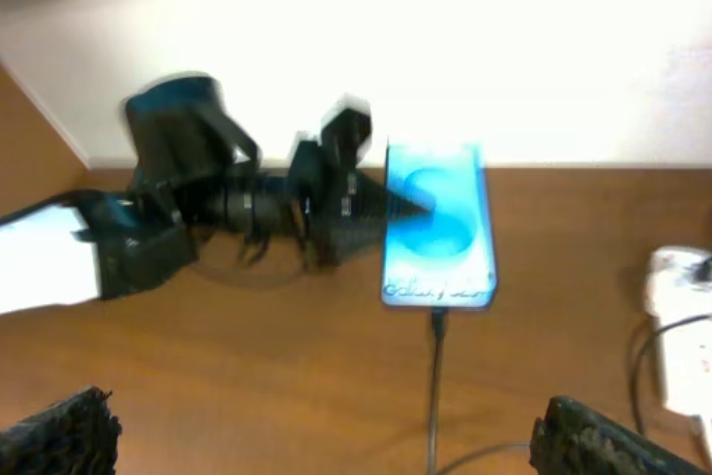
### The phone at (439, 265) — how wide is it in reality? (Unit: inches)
3.0 inches, roughly.

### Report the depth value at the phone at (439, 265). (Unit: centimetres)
Looks like 31.8 centimetres.

